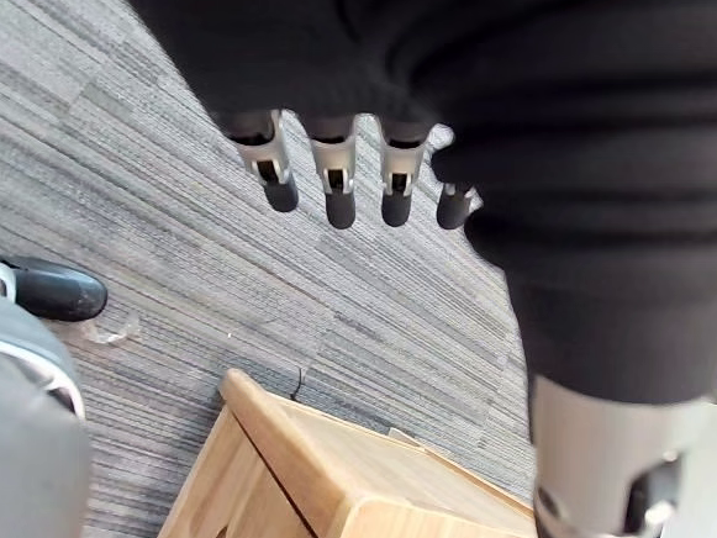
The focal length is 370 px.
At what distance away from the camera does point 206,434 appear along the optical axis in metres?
0.578

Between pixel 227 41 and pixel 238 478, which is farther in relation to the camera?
pixel 238 478

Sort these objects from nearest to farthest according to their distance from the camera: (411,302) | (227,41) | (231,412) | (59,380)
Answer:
(227,41) < (59,380) < (231,412) < (411,302)

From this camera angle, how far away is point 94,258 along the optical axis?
1.683 ft

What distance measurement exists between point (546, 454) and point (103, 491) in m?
0.641

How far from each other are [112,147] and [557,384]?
605 millimetres

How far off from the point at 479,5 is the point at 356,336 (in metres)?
0.662

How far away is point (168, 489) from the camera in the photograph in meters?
0.556

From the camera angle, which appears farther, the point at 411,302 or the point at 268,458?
the point at 411,302

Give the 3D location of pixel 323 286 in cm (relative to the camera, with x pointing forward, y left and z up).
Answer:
(65.9, 5.9, -3.2)

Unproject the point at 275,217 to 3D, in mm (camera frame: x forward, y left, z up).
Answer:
(617, 134, 83)

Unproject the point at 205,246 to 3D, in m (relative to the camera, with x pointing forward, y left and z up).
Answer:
(0.571, 0.227, 0.034)

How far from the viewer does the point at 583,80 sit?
0.150 ft

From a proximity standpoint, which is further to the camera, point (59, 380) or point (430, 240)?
point (430, 240)

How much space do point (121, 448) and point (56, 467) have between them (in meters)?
0.418

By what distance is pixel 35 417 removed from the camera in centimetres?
18.1

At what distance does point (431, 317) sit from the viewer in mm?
767

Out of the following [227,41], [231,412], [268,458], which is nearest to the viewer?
[227,41]

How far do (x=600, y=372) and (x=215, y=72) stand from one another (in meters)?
0.094

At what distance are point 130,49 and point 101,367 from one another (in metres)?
0.429

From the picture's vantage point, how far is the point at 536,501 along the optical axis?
9.1 centimetres

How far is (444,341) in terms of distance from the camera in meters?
0.784

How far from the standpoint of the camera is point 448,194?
0.172 metres
